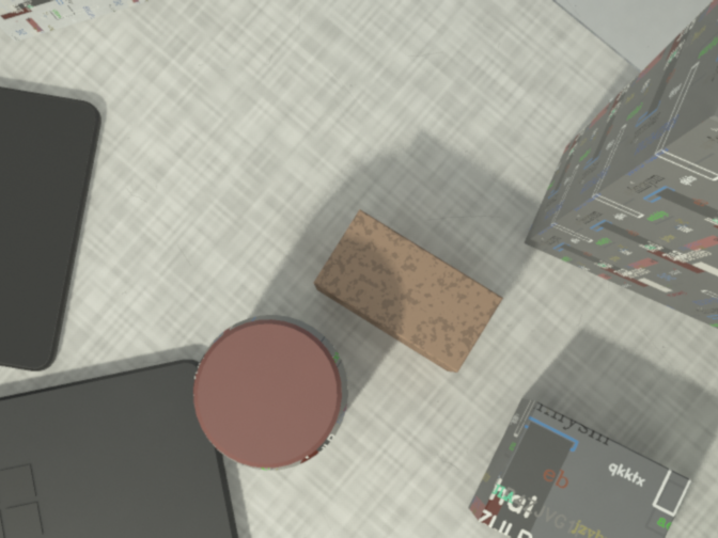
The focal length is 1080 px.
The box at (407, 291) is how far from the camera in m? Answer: 0.503 meters
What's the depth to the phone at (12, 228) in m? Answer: 0.551 meters
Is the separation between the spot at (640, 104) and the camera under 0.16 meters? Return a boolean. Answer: False
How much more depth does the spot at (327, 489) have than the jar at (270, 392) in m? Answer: 0.099 meters
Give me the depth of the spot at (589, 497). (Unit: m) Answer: 0.504 meters
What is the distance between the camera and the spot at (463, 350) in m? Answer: 0.501 meters
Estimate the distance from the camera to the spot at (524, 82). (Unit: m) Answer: 0.568 meters
